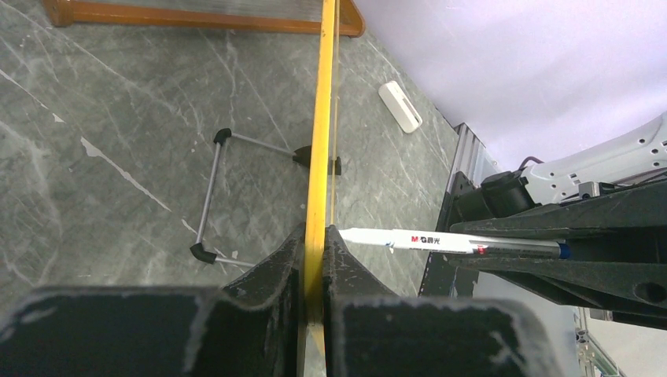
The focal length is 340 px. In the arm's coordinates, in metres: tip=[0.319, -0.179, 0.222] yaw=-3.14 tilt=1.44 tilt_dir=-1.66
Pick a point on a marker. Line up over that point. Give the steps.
Marker: at (413, 239)
Going straight down, the gripper lands at: (180, 305)
Error right in the image ≈ 0.049 m
Error up in the image ≈ 0.005 m
Image right, in the arm's axes = (cos(yaw), sin(yaw)) = (cos(-3.14), sin(-3.14)) = (-1.000, -0.002)
Image up, in the arm's axes = (-sin(yaw), cos(yaw)) = (0.002, -1.000)
Move = error right × image right + error up × image up = 0.049 × (-1.000, -0.002) + 0.005 × (0.002, -1.000) = (-0.049, -0.005) m
Goal = tip + move = (0.319, -0.179) + (-0.049, -0.005) = (0.270, -0.184) m
Length of the move = √((-0.049)² + (-0.005)²) = 0.049 m
Lined up to begin with (within 0.02 m)? 0.049 ≥ 0.02, so no
